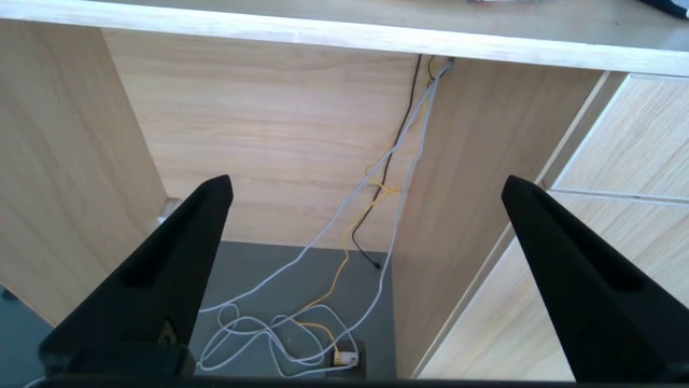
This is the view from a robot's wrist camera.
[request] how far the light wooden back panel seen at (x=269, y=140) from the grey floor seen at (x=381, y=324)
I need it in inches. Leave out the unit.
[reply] 25.8
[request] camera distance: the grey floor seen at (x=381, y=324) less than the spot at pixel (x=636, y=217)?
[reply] no
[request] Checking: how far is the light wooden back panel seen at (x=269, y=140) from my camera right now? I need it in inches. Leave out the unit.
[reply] 38.9
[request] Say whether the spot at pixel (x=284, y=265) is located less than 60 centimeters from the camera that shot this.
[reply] no
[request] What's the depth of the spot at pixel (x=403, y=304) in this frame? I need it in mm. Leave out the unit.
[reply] 1045
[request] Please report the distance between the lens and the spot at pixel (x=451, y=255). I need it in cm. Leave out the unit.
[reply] 65.9
